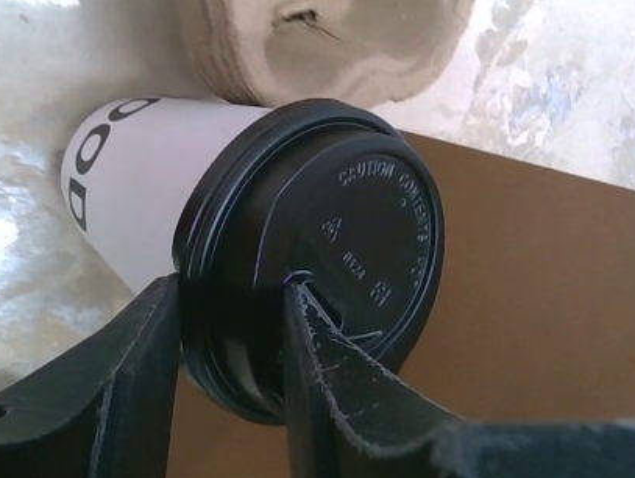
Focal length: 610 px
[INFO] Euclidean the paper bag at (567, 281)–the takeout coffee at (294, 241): 11 centimeters
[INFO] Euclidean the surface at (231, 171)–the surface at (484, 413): 12 centimeters
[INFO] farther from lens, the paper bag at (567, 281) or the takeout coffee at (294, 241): the paper bag
